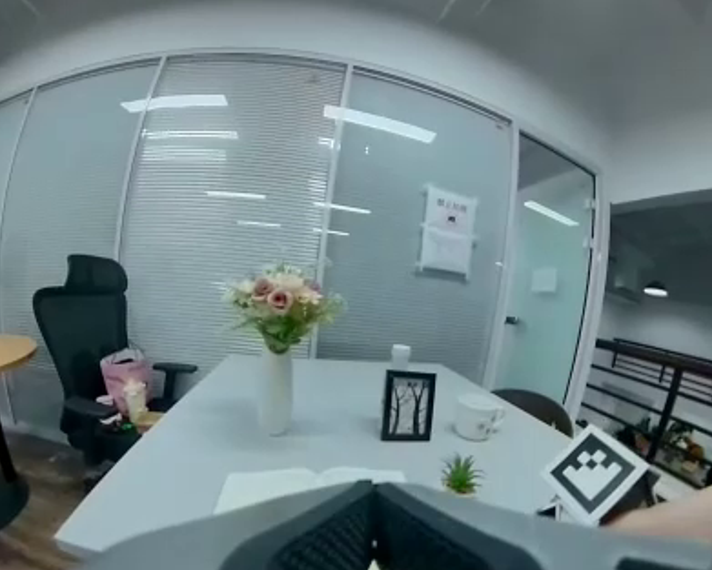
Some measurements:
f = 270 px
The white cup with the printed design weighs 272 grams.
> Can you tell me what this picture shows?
It shows a white table in an office with a vase of flowers, a framed picture, a cup, a small green plant and an open book on it, in front of a glass partition.
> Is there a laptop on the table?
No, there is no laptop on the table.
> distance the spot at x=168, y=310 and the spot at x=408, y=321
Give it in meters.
about 1.28 meters
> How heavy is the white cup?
272 grams
